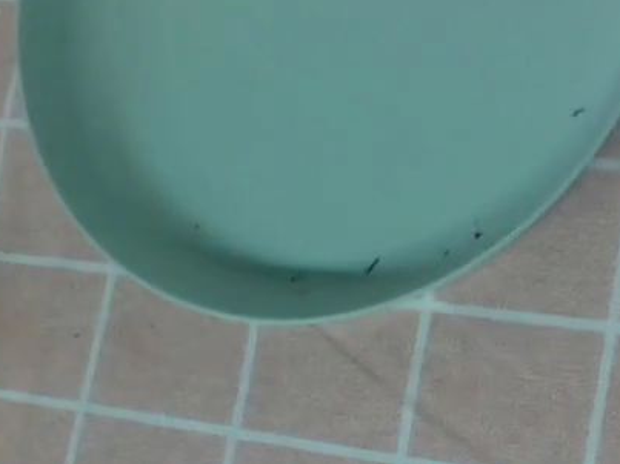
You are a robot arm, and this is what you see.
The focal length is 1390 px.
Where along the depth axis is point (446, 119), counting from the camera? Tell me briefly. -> Roughly 35.8 centimeters.
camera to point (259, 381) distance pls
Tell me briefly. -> Depth: 36.6 centimeters.
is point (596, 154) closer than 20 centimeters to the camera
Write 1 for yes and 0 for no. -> 0
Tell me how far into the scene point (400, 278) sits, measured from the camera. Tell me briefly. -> Roughly 34.6 centimeters from the viewpoint.
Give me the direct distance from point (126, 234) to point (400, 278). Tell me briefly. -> approx 8.1 centimeters
